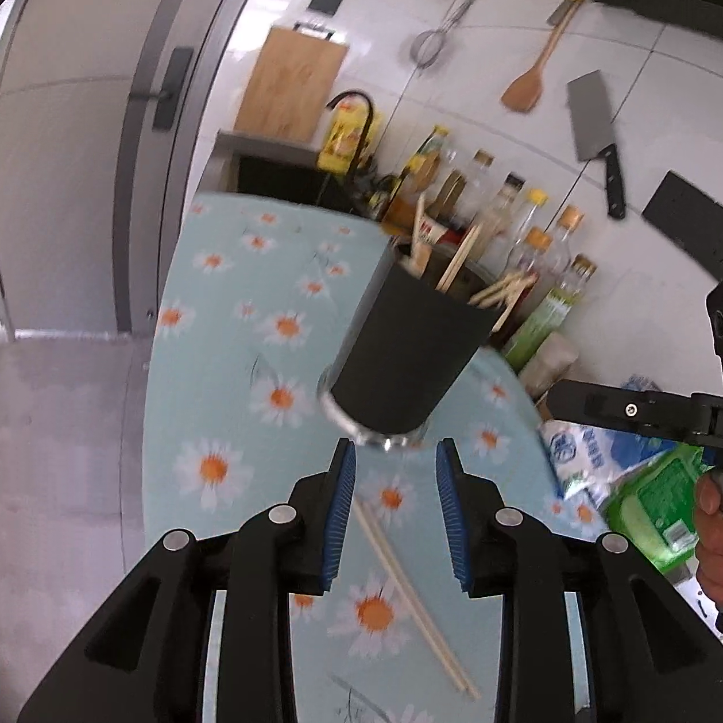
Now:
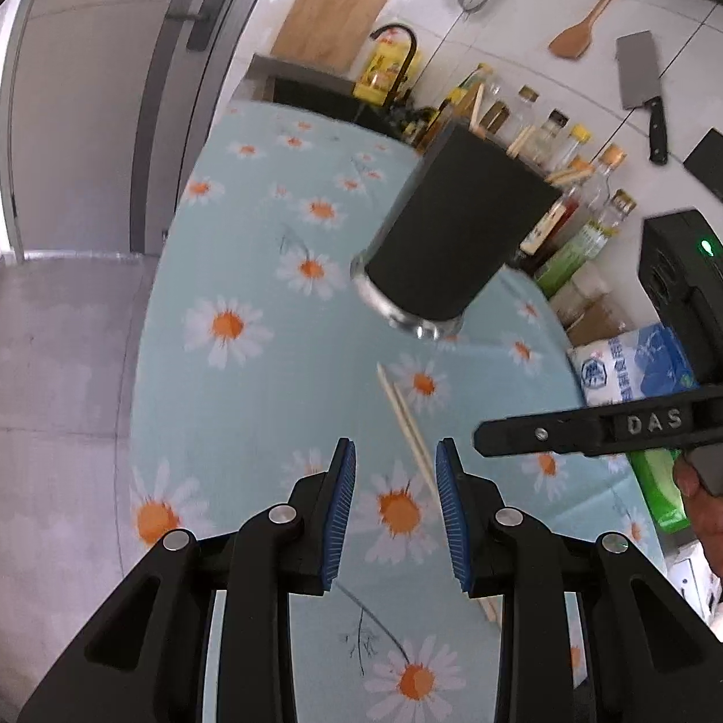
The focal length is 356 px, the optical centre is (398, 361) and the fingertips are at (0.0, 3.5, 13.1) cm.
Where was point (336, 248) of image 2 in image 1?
[303, 369]
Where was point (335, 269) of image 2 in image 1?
[303, 394]
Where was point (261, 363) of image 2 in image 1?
[246, 499]
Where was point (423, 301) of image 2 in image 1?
[386, 418]
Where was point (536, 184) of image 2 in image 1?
[473, 312]
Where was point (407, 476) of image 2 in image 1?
[379, 583]
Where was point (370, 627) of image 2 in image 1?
[357, 703]
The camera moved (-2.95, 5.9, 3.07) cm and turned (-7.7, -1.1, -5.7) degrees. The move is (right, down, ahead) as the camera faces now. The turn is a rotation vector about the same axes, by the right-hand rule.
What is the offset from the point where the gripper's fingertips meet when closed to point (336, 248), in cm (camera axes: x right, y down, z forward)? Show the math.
Match in image 1: (303, 369)
Lens distortion: too large to triangulate
Estimated depth ≈ 32.3 cm
Right of the camera ≈ -5.9 cm
Down from the camera ≈ -10.7 cm
Offset = (right, down, depth) - fingertips = (-5.9, -10.7, 32.3) - (0.0, 3.5, 13.1) = (-5.9, -14.2, 19.2) cm
Between the fingers? no
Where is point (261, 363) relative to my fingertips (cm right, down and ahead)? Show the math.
Match in image 1: (246, 499)
Lens distortion: too large to triangulate
Estimated depth ≈ 21.3 cm
Right of the camera ≈ -8.7 cm
Down from the camera ≈ 0.1 cm
Offset = (right, down, depth) - fingertips = (-8.7, 0.1, 21.3) - (0.0, 3.5, 13.1) = (-8.7, -3.4, 8.2) cm
Between the fingers? no
